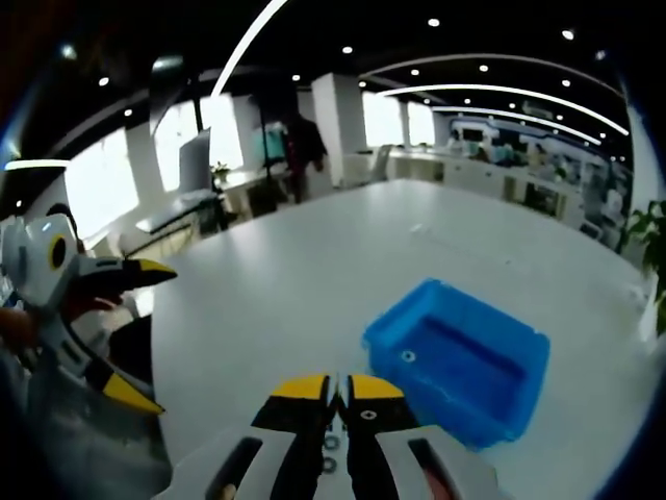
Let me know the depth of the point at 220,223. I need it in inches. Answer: Approx. 30.5 in.
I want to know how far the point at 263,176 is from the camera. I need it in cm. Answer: Approx. 180.7 cm.
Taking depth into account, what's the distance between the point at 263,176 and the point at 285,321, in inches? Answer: Approx. 72.8 in.
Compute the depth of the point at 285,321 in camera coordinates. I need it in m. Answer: Approx. 0.288 m.
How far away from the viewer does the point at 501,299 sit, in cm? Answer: Approx. 26.7 cm.
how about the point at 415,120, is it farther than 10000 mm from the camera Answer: No.
